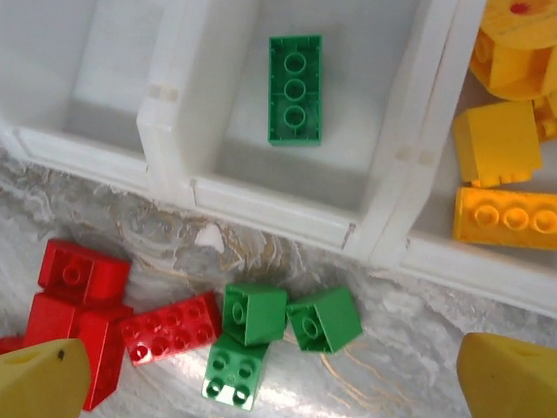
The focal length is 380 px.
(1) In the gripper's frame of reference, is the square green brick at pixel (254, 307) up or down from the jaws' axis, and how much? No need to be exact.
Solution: down by 3 in
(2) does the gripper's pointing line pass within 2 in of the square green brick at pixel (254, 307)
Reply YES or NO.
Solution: NO
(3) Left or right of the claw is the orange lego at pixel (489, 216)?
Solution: right
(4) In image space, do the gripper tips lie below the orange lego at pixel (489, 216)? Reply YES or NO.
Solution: YES
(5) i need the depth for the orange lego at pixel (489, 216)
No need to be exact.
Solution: ~9 in
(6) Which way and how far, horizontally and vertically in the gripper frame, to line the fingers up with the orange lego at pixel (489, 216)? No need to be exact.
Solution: right by 5 in, down by 1 in
